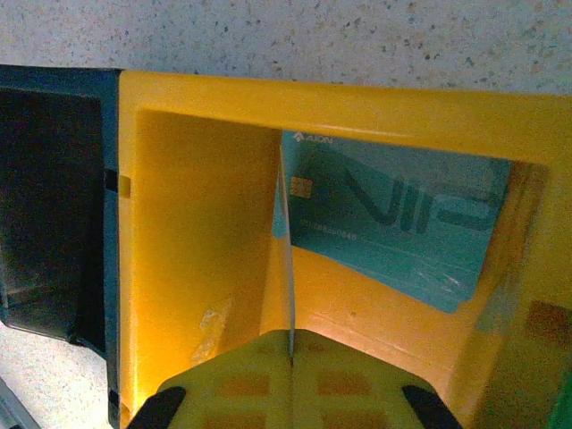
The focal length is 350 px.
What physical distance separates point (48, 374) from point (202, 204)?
389mm

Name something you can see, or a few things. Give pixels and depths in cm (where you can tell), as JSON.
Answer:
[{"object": "teal card", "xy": [393, 232], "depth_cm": 13.5}, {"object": "yellow bin", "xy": [197, 223], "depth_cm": 13.1}, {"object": "thin credit card", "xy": [288, 259]}]

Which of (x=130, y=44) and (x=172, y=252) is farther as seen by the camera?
(x=130, y=44)

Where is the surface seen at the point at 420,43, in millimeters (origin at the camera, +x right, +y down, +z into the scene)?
(50, -65, 129)

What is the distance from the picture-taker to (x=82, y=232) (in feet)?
0.72

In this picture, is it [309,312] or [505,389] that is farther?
[309,312]

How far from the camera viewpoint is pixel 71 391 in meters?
0.36

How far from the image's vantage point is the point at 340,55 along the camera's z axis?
0.15 m

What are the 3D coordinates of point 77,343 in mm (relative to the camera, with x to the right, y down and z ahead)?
(-139, 83, 230)

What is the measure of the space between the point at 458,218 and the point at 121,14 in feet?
0.76

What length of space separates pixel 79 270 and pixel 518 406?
0.24 metres

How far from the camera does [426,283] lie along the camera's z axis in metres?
0.13

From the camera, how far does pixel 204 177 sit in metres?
0.13

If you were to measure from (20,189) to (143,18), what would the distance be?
121mm

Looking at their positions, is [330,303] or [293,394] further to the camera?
[330,303]

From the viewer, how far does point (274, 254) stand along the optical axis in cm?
17.6

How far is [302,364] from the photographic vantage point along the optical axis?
0.07 metres

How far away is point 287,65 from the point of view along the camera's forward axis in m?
0.16
